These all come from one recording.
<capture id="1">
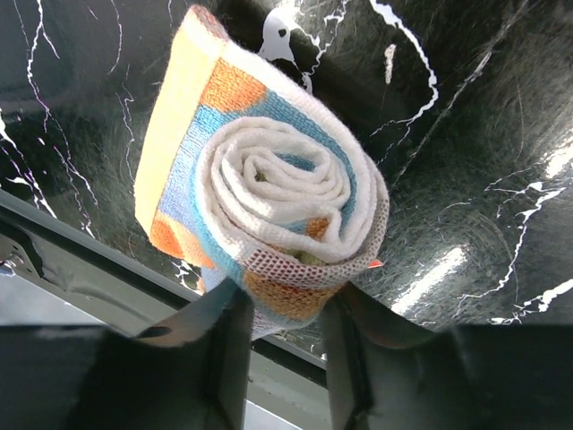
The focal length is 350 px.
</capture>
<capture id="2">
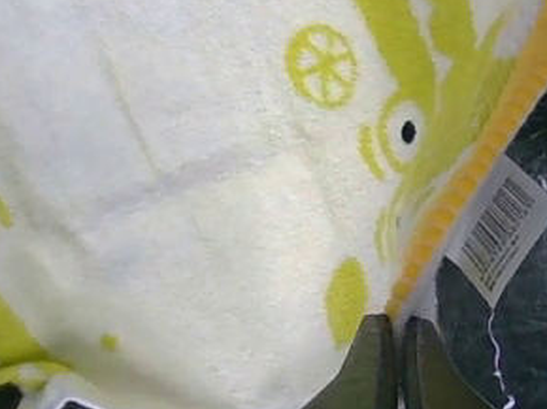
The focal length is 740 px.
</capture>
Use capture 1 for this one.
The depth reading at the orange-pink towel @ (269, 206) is 0.097 meters.
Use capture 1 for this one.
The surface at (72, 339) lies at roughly 0.034 meters from the camera.
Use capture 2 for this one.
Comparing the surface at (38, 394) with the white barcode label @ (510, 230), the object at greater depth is the surface at (38, 394).
